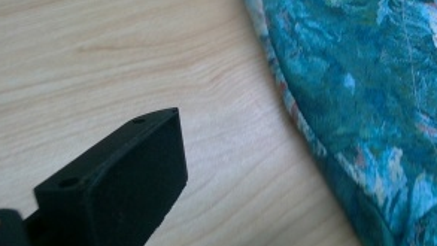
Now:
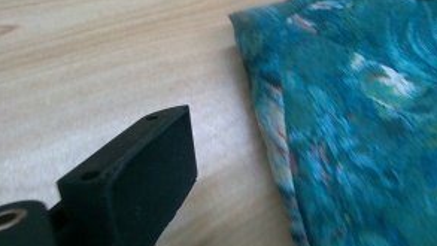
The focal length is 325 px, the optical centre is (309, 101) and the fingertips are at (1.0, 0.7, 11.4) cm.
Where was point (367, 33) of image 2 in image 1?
out of view
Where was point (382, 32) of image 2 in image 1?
out of view
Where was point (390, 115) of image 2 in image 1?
[333, 5]
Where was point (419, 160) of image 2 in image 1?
[354, 30]
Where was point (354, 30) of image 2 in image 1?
out of view
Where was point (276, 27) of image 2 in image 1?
out of view
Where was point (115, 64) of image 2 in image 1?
out of view
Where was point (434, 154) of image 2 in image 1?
[366, 29]
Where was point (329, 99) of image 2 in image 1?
out of view
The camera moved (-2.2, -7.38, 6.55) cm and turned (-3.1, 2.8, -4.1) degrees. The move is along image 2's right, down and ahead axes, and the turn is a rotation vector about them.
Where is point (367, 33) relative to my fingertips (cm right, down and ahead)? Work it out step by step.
In image 1: out of view, so can't triangulate
Depth by eye ~ 14.6 cm
Right of the camera = (x - centre x) * depth / focal length = (367 - 309) * 14.6 / 325 = 2.6 cm
Down from the camera = (y - centre y) * depth / focal length = (33 - 101) * 14.6 / 325 = -3.1 cm
From the fingertips = (right, down, depth) - fingertips = (2.6, -3.1, 14.6) - (1.0, 0.7, 11.4) = (1.6, -3.8, 3.2) cm
Between the fingers? no
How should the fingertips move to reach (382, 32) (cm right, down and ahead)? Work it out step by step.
In image 1: out of view, so can't triangulate
Depth by eye ~ 15.1 cm
Right of the camera = (x - centre x) * depth / focal length = (382 - 309) * 15.1 / 325 = 3.4 cm
Down from the camera = (y - centre y) * depth / focal length = (32 - 101) * 15.1 / 325 = -3.2 cm
From the fingertips = (right, down, depth) - fingertips = (3.4, -3.2, 15.1) - (1.0, 0.7, 11.4) = (2.4, -3.9, 3.7) cm
Between the fingers? no
